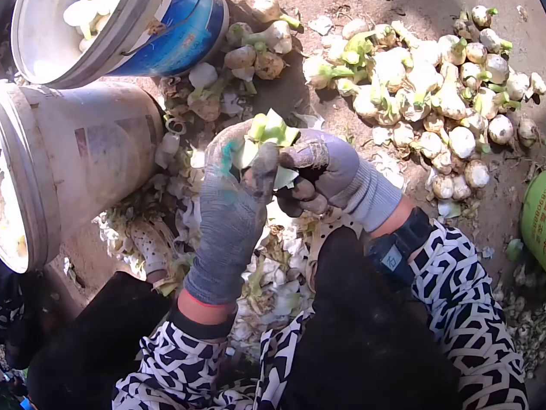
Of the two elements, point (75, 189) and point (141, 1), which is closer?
point (141, 1)

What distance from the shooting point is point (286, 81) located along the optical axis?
460 mm

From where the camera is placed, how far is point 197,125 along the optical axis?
51.1 cm

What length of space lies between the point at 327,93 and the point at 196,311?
413 mm

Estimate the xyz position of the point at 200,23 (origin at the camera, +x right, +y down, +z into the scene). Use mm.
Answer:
(-101, -279, 327)

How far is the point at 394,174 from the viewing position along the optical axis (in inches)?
18.91

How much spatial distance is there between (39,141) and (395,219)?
0.427 meters

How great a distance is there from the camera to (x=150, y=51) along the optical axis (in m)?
0.285

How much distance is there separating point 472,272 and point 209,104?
48.0cm

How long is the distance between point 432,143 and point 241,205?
38.7 cm

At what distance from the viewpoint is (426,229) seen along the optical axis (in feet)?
0.890

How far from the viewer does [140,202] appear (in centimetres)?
56.0

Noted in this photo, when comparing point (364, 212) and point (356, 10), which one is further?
point (356, 10)

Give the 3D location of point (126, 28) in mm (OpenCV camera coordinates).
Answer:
(-142, -182, 197)

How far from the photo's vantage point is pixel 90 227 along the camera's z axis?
689mm

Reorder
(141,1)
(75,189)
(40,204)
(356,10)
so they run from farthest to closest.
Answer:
(356,10) → (75,189) → (40,204) → (141,1)

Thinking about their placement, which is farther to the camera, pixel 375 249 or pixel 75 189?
pixel 75 189

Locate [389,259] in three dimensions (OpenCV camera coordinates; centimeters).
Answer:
(12.6, 5.7, 26.1)

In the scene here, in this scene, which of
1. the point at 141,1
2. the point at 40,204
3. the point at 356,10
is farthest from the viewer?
the point at 356,10

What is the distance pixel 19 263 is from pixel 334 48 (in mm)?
656

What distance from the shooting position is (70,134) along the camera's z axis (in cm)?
27.9

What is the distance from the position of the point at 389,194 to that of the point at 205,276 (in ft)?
0.700

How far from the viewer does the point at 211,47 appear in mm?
415
